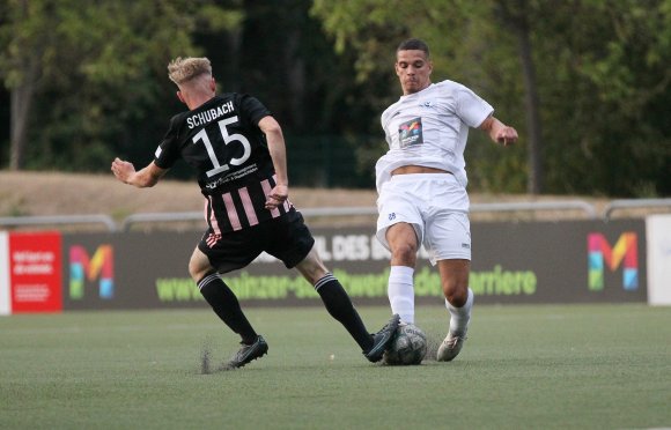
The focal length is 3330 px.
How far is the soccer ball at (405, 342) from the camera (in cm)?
1915.6
